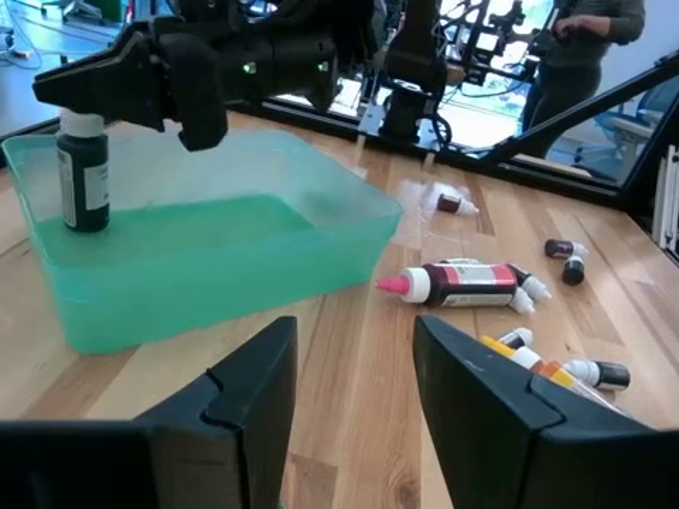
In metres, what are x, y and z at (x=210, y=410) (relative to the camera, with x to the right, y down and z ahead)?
(-0.018, 0.021, 0.061)

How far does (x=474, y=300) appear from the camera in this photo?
381mm

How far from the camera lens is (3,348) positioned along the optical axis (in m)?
0.25

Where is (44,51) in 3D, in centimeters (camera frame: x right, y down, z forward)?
(-232.8, -160.4, 348.5)

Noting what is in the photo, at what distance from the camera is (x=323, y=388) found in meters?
0.28

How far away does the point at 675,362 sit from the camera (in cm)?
39.4

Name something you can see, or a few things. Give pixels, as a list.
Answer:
- see-through green tray [201,269]

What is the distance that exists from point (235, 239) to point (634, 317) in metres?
0.38

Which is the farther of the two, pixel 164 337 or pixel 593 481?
pixel 164 337

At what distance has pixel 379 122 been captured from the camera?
0.73 meters

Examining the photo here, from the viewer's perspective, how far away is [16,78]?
3049 mm

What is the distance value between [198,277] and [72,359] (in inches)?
3.39

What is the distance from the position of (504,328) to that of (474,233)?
17.1cm

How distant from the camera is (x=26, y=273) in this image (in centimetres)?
30.6

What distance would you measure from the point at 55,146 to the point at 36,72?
376.1 centimetres

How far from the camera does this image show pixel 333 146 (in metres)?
0.68

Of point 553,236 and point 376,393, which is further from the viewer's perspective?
point 553,236

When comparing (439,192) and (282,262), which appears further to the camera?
(439,192)
